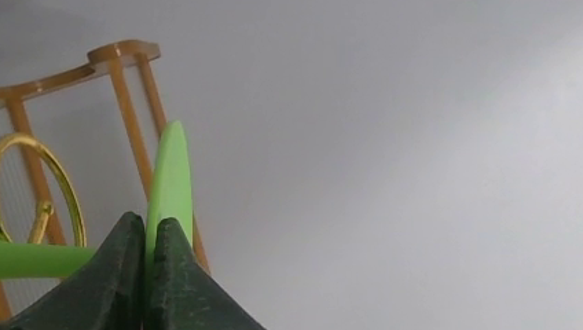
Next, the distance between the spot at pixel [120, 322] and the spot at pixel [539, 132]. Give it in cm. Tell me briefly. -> Looks like 63.8cm.
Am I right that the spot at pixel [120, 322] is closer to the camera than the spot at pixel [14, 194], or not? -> Yes
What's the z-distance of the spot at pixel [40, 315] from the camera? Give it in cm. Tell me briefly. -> The depth is 8.0cm.
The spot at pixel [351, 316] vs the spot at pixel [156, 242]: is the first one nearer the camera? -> No
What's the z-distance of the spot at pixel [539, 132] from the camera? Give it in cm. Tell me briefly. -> That's 65.7cm.
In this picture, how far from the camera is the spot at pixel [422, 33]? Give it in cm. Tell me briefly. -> About 65.4cm from the camera.
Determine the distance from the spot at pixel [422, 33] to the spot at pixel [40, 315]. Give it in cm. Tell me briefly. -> 61.9cm or so.
